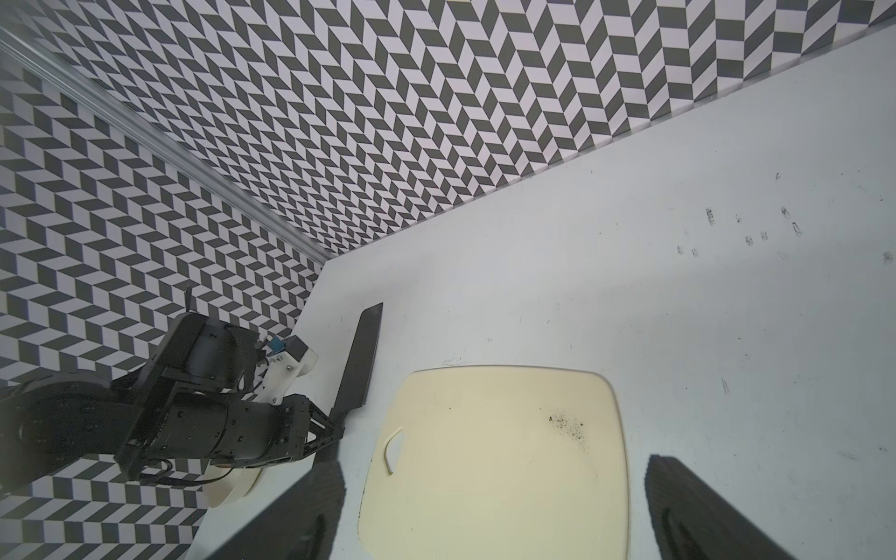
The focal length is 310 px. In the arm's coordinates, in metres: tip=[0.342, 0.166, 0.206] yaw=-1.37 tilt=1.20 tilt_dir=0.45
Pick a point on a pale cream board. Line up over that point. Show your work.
Pale cream board: at (495, 437)
Going straight down, the gripper lands at: (613, 515)
Error right in the picture ≈ -0.091 m
Error up in the picture ≈ 0.061 m
Picture right, in the arm's axes = (cos(yaw), sin(yaw)) = (cos(-1.37), sin(-1.37)) = (0.199, -0.980)
Picture up, in the arm's axes = (-sin(yaw), cos(yaw)) = (0.980, 0.199)
Move = error right × picture right + error up × picture up = -0.091 × (0.199, -0.980) + 0.061 × (0.980, 0.199) = (0.042, 0.101) m
New position = tip + move = (0.342, 0.166) + (0.042, 0.101) = (0.384, 0.267) m
Distance to move = √(0.042² + 0.101²) = 0.109 m
Lined up to begin with (within 0.02 m)? 0.109 ≥ 0.02, so no
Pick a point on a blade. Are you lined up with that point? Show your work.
Blade: at (360, 358)
Going straight down, the gripper lands at: (613, 515)
Error right in the picture ≈ -0.329 m
Error up in the picture ≈ 0.204 m
Picture right, in the arm's axes = (cos(yaw), sin(yaw)) = (cos(-1.37), sin(-1.37)) = (0.199, -0.980)
Picture up, in the arm's axes = (-sin(yaw), cos(yaw)) = (0.980, 0.199)
Move = error right × picture right + error up × picture up = -0.329 × (0.199, -0.980) + 0.204 × (0.980, 0.199) = (0.134, 0.363) m
New position = tip + move = (0.342, 0.166) + (0.134, 0.363) = (0.476, 0.529) m
Distance to move = √(0.134² + 0.363²) = 0.387 m
Lined up (within 0.02 m)? 0.387 ≥ 0.02, so no
